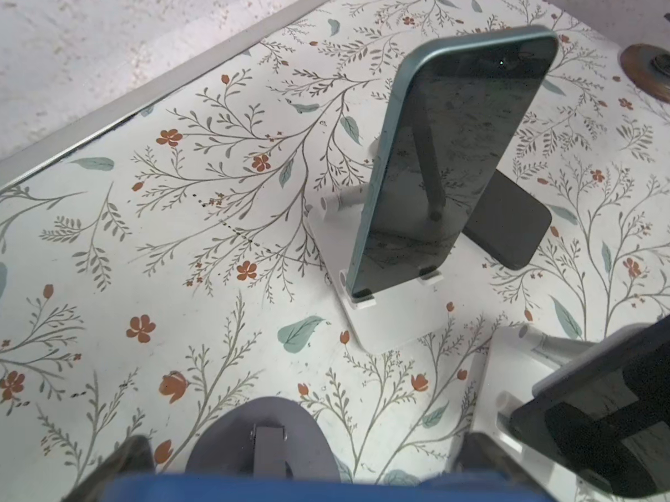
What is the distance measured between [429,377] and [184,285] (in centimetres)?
17.2

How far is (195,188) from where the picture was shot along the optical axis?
27.6cm

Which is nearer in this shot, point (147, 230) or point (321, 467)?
point (321, 467)

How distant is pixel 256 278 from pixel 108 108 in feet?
0.65

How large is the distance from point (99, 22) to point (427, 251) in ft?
0.98

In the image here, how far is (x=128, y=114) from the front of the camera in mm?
296

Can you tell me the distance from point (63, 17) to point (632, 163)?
1.696ft

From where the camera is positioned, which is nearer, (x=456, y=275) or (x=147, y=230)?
(x=147, y=230)

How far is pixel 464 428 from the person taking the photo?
24.2 centimetres

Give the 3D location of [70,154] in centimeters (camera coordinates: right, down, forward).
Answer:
(-19.9, -6.8, 26.6)

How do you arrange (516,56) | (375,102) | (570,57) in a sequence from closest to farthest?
(516,56) → (375,102) → (570,57)

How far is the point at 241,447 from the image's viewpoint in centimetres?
20.8

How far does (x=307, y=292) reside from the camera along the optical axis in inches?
10.18

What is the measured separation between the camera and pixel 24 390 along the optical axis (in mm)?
199

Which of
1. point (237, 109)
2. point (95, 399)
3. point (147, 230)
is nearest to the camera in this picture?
point (95, 399)

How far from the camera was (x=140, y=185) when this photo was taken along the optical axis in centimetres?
26.7

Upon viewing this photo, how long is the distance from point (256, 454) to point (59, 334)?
0.450 ft

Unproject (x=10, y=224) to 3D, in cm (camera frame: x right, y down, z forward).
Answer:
(-21.7, -1.7, 23.5)

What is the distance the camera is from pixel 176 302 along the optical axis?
0.24 m

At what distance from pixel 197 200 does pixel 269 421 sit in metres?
0.15

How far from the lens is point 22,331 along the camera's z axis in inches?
8.31

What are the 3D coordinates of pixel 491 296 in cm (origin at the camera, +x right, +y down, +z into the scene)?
(11.6, 3.2, 28.8)

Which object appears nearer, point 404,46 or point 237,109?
point 237,109
